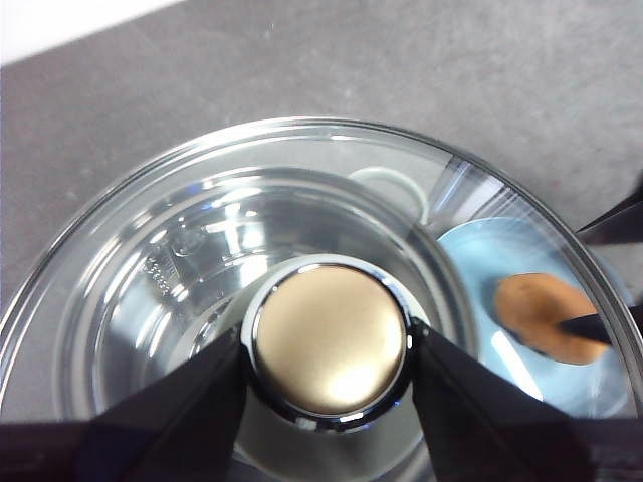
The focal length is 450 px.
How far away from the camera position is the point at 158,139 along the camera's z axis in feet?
1.664

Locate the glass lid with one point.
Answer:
(131,271)

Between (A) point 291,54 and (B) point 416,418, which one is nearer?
(B) point 416,418

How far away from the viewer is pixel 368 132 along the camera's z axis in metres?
0.193

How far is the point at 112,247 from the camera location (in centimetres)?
17.4

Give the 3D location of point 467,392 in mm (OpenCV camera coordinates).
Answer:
(27, 29, 88)

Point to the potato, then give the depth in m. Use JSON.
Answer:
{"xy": [543, 313], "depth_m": 0.386}

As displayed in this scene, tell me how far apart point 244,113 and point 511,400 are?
1.659 ft

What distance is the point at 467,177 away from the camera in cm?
19.0

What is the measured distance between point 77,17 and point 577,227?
0.655m

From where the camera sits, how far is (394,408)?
11.8 cm

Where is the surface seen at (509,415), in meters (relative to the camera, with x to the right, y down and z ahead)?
(0.031, 0.030, 0.080)

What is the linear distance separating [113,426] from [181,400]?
0.022 m

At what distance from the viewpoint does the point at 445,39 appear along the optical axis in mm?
644

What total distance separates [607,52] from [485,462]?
0.754m

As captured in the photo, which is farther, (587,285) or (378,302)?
(587,285)

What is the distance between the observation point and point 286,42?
61.4 centimetres

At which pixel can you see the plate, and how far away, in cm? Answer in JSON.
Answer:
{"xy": [472, 252], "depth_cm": 45.9}

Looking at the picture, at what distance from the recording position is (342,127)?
0.627 ft

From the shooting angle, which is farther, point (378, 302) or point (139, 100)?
point (139, 100)
